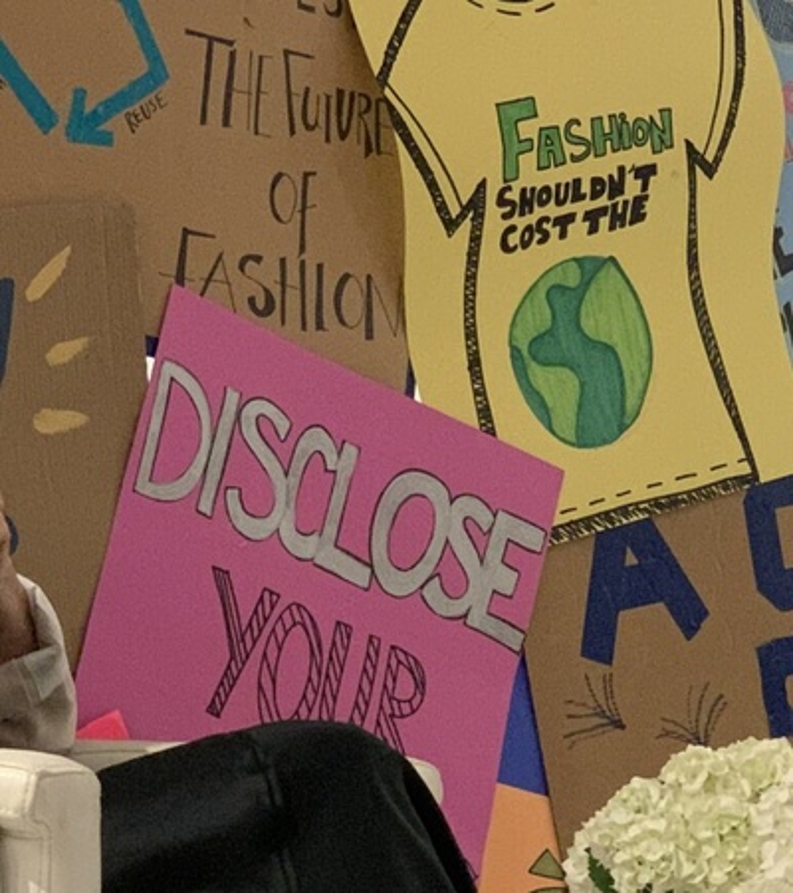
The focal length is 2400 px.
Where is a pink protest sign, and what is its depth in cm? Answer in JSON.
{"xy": [316, 560], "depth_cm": 299.0}
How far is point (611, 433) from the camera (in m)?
3.243
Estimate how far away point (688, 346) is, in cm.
330.7
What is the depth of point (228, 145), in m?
2.940
